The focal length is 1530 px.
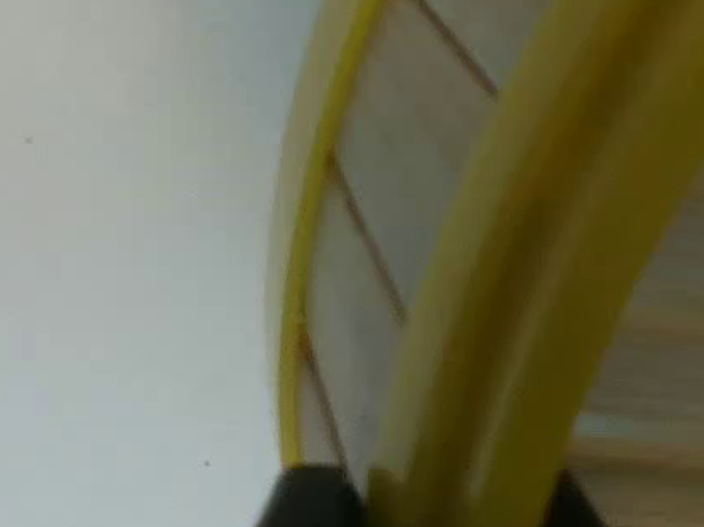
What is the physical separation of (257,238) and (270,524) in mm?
101

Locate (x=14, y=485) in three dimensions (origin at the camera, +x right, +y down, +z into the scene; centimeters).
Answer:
(-4.8, 3.1, 22.0)

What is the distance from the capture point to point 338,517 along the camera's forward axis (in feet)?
0.347

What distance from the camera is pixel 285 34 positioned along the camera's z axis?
0.632 ft

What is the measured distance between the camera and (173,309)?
0.685ft

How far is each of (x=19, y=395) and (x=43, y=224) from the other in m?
0.026

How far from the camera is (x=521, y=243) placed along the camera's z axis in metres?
0.086

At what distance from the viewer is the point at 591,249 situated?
3.32 inches

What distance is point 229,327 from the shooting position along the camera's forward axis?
0.210 metres

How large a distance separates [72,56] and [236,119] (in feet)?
0.073

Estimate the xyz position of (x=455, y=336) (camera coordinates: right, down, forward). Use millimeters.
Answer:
(6, 4, 89)

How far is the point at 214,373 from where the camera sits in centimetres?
21.3

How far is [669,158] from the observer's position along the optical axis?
83mm

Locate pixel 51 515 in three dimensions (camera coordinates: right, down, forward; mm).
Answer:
(-43, 36, 222)

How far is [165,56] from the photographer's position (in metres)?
0.194
